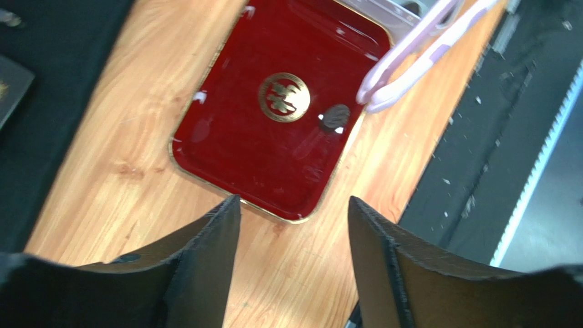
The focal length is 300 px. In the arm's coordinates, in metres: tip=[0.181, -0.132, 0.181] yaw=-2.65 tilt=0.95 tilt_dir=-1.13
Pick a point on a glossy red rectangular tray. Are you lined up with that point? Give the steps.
Glossy red rectangular tray: pixel (304, 47)
Spot straight below the gripper: (283, 196)
Error right in the picture ~ 0.021 m
Error up in the picture ~ 0.168 m
Picture right, in the arm's axes = (cos(yaw), sin(yaw)) = (cos(-2.65), sin(-2.65)) = (-0.882, -0.472)
Picture up, in the arm's axes = (-sin(yaw), cos(yaw)) = (0.472, -0.882)
Move = error right * picture right + error up * picture up = 0.021 * (-0.882, -0.472) + 0.168 * (0.472, -0.882) = (0.061, -0.158) m
Target = tip + move = (0.181, -0.132) + (0.061, -0.158) = (0.242, -0.290) m
Distance to move = sqrt(0.061**2 + (-0.158)**2) = 0.169 m
Lined up (within 0.02 m)? 0.169 >= 0.02, so no
